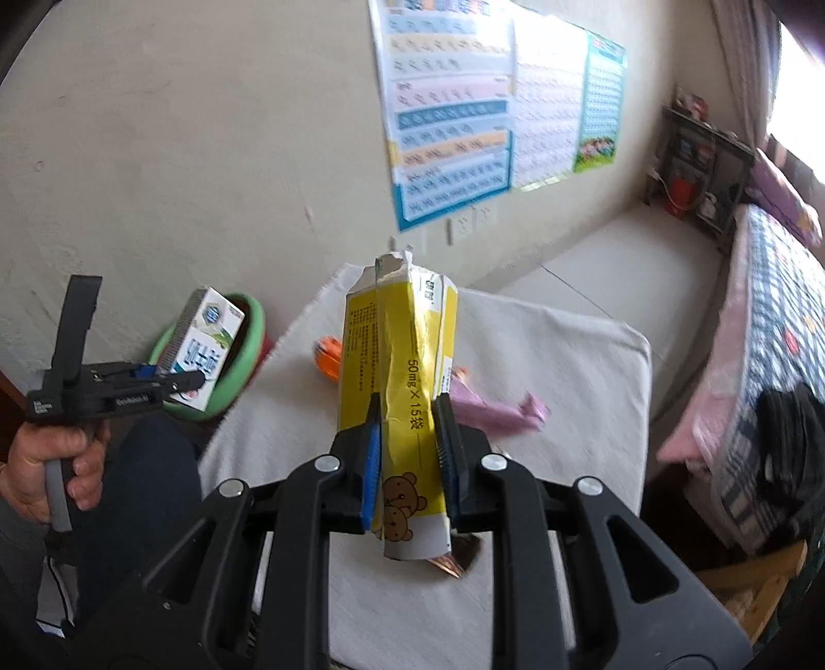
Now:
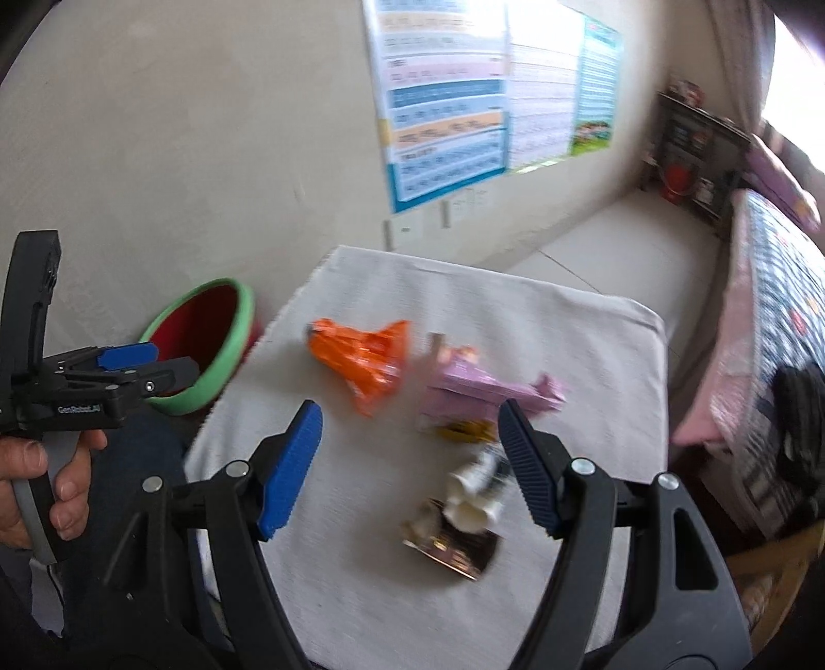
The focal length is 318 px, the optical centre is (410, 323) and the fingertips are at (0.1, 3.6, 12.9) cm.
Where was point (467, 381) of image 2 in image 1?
[458, 400]
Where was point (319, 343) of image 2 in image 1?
[327, 361]
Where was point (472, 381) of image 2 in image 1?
[462, 400]
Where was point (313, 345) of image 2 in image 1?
[320, 362]
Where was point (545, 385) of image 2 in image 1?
[529, 404]
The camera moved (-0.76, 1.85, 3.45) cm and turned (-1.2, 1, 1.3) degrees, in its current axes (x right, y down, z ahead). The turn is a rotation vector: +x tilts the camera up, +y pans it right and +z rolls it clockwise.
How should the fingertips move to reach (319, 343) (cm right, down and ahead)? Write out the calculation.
Same point in image 1: (327, 361)
Lens distortion: too large to triangulate
Depth: about 33.3 cm
Right of the camera: about -9.8 cm
Down from the camera: about 2.2 cm
Offset = (right, down, depth) - fingertips = (-9.8, 2.2, 33.3) - (0.1, 3.6, 12.9) = (-9.9, -1.4, 20.4) cm
Between the fingers? no
